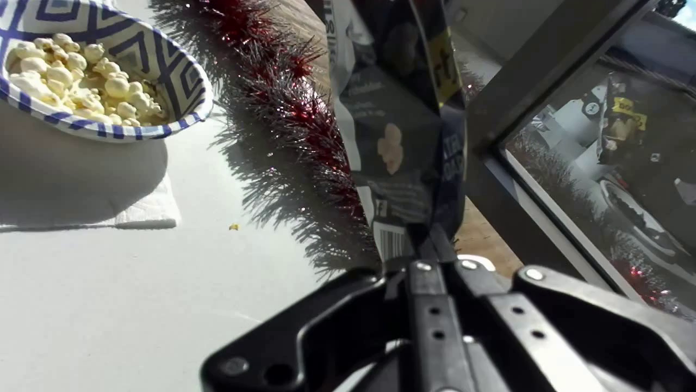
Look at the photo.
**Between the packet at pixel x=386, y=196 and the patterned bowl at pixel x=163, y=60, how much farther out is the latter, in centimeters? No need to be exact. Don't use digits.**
seventeen centimetres

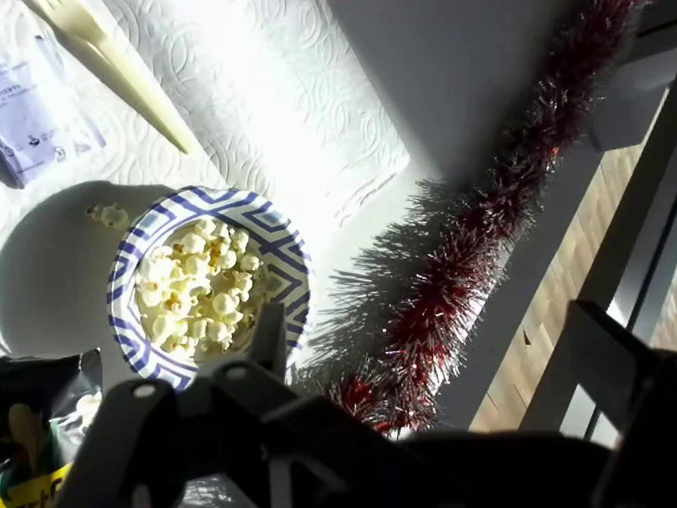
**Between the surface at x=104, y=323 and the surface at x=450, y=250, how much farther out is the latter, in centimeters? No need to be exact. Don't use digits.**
nineteen centimetres

